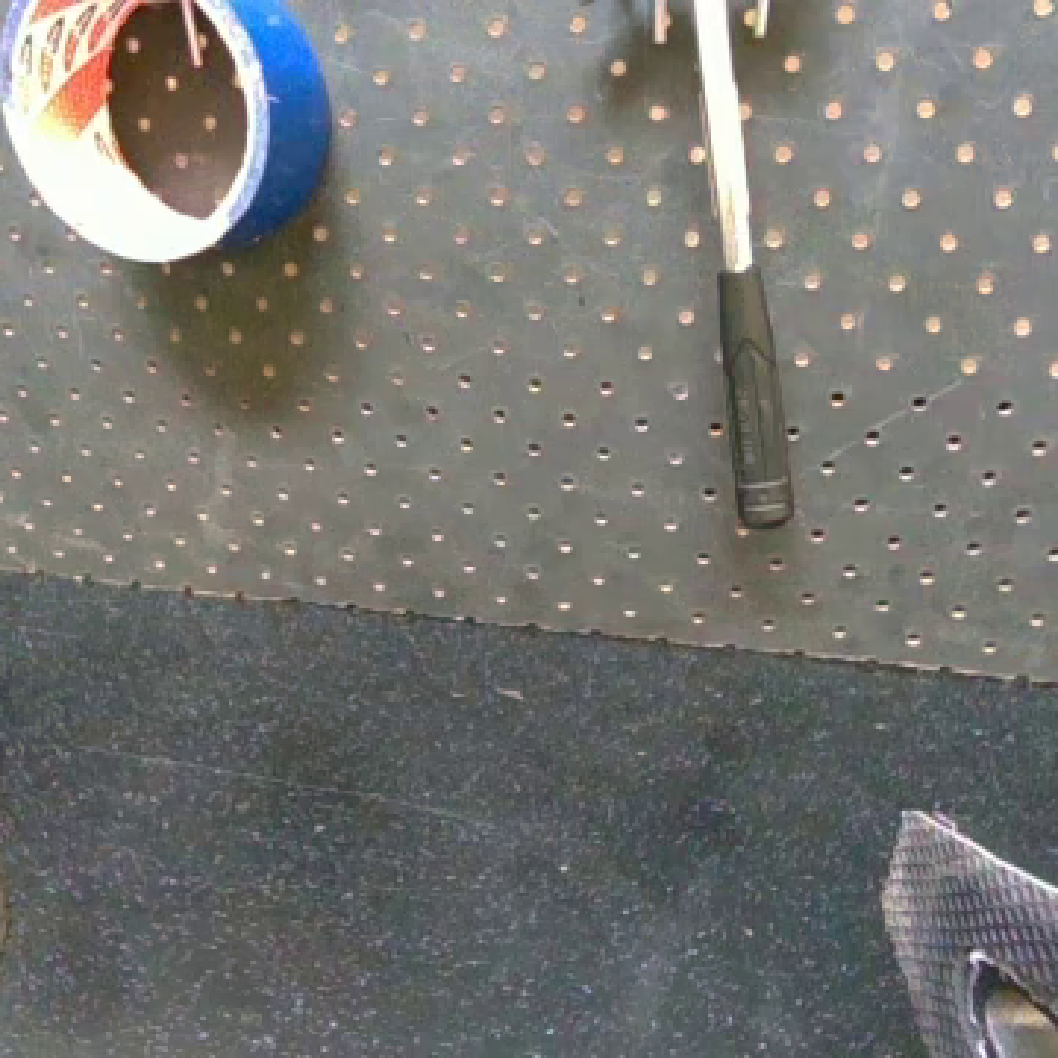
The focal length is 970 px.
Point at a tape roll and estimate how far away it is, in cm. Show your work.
Location: (136, 221)
Edge pixels: (10, 130), (327, 130)
Size in the image = 327 - 10 = 317 px
Physical size: about 10.1 cm
Depth = focal length * physical size / size in the image = 970 * 10.1 / 317 = 30.9 cm
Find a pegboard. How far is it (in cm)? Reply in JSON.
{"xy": [377, 412], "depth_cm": 37.1}
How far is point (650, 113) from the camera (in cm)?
30.2
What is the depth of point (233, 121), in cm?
33.4
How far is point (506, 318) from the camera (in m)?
0.342
